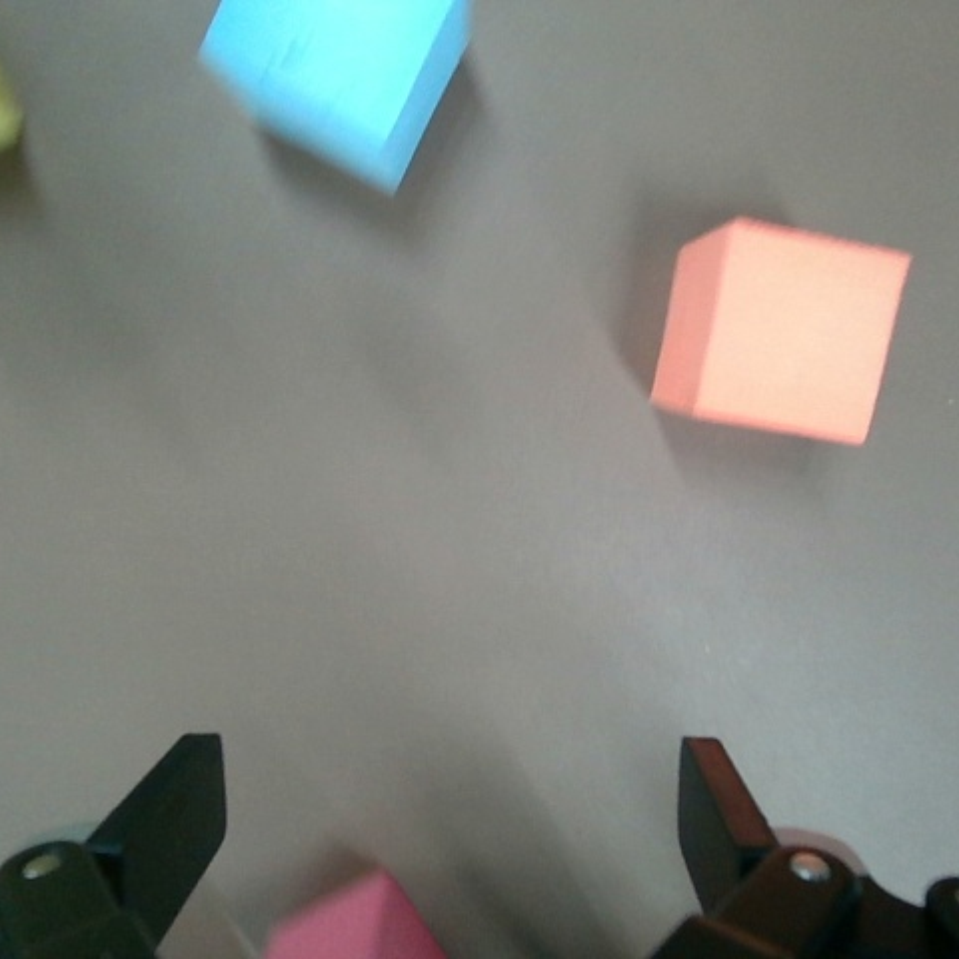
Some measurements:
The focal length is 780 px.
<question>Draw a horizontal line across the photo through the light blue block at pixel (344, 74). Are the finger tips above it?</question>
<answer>No.</answer>
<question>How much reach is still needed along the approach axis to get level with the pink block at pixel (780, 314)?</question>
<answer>94 millimeters ahead.</answer>
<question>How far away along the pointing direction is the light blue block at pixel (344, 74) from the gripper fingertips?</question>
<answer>Something like 82 millimeters.</answer>
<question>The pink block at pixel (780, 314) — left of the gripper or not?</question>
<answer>No</answer>
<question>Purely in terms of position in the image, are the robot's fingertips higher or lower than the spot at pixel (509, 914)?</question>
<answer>In the image, the robot's fingertips appear higher than the spot at pixel (509, 914).</answer>
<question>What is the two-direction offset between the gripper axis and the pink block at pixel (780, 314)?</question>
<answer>The alignment correction needed for the pink block at pixel (780, 314) in the gripper's own frame is 100 millimeters to the right and 110 millimeters up.</answer>
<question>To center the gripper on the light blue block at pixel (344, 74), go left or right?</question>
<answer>Left.</answer>
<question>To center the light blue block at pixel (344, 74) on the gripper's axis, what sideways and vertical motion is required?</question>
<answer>Move the gripper 36 millimeters to the left and 179 millimeters up.</answer>
